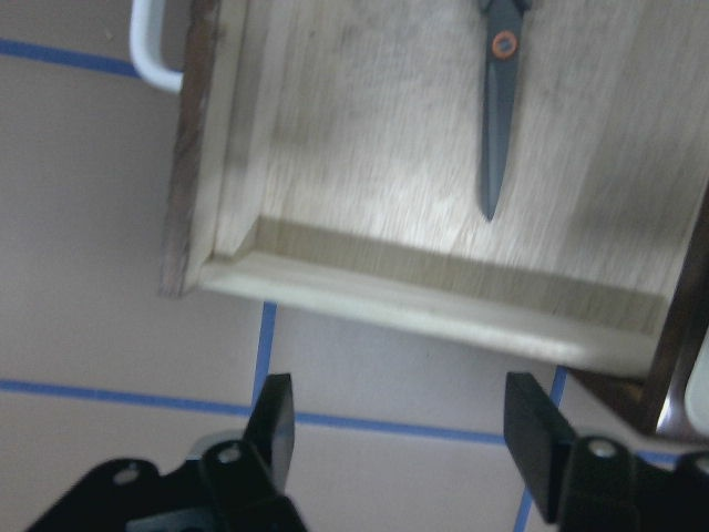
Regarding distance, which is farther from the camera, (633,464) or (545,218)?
(545,218)

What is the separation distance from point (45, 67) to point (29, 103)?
0.023 m

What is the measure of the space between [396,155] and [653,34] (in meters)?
0.161

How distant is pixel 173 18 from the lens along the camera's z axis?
28.9 cm

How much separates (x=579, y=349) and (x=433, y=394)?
10.9 cm

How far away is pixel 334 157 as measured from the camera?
1.024ft

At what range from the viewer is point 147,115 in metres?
0.299

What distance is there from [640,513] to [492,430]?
0.286 metres

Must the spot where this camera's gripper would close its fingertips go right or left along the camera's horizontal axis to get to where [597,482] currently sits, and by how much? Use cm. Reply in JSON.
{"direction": "right", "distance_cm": 2.9}

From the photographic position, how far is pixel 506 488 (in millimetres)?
382

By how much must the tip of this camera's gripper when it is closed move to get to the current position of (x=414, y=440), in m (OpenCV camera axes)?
(0.025, 0.085, 0.206)

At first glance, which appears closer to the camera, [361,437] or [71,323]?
[71,323]

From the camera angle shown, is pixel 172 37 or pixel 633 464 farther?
pixel 172 37

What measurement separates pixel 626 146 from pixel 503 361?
15.7 cm

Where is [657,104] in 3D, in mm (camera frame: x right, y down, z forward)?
(174, -94, 305)

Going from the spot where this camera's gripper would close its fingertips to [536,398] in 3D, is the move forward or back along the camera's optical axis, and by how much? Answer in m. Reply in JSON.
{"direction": "back", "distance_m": 0.029}

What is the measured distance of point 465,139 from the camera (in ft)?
1.024

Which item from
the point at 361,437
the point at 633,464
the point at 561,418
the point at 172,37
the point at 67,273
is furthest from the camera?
the point at 361,437

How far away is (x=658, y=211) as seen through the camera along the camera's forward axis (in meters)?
0.322

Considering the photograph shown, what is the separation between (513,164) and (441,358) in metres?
0.135

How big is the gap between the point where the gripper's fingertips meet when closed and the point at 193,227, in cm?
13.1

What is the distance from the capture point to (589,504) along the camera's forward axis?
0.080 meters

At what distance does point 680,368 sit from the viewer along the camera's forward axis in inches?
8.38

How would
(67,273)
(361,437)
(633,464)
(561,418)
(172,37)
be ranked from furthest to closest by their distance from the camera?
(361,437)
(67,273)
(172,37)
(561,418)
(633,464)

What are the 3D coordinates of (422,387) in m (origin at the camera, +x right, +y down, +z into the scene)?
(0.041, 0.084, 0.355)

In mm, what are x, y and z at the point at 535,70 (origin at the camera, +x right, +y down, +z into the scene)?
(99, -112, 299)

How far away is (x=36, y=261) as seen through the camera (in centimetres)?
31.2
